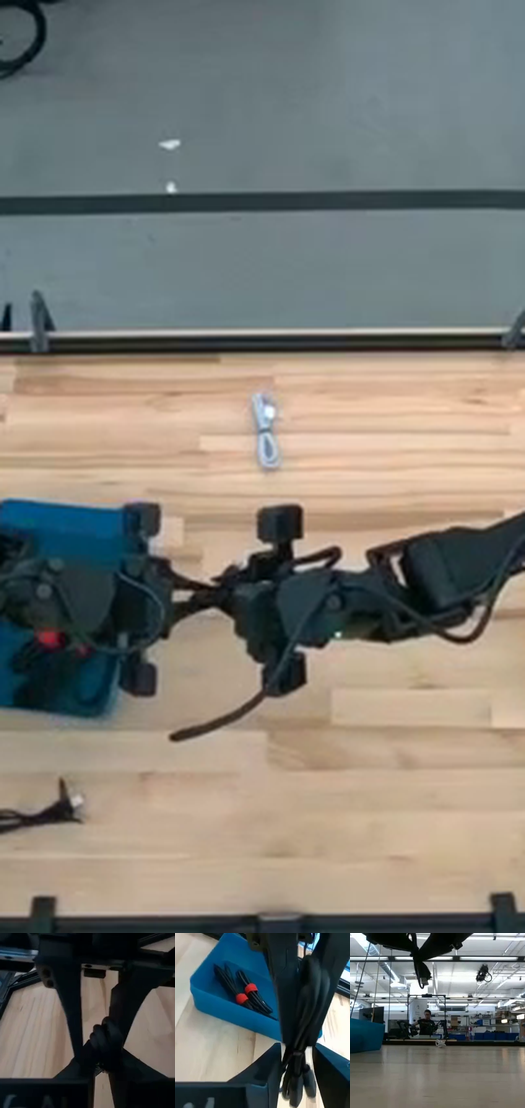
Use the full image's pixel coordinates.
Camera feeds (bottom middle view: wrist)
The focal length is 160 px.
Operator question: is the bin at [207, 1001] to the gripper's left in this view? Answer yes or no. Yes
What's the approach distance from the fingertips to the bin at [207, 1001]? 0.158 m
